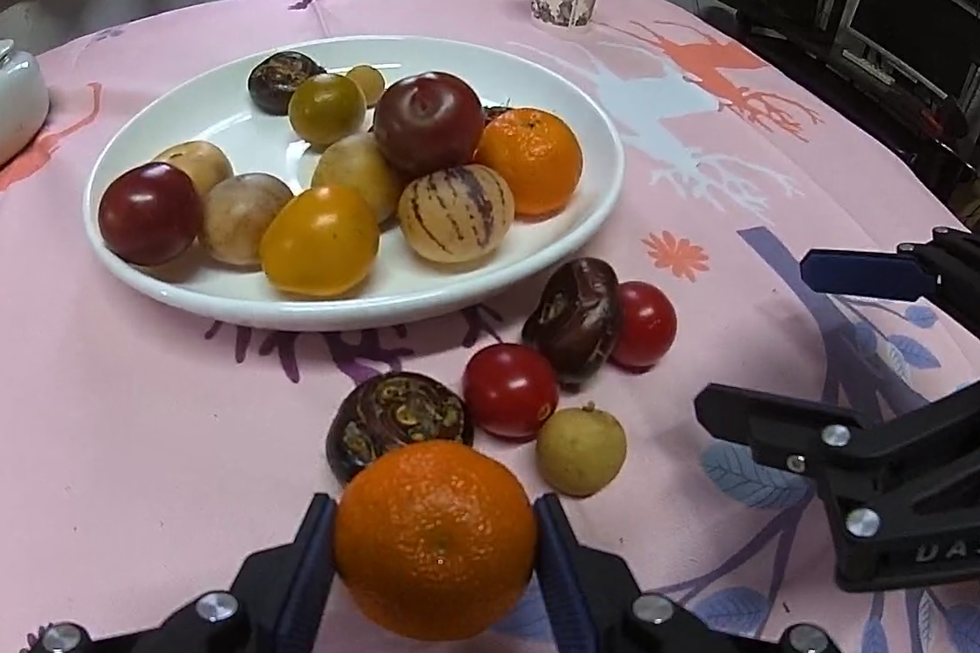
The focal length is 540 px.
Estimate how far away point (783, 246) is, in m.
0.241
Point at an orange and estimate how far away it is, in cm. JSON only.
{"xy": [435, 525], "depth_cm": 10.1}
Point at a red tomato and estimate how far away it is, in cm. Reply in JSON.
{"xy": [508, 383], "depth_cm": 15.8}
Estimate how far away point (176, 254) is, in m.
0.179
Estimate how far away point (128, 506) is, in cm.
15.2
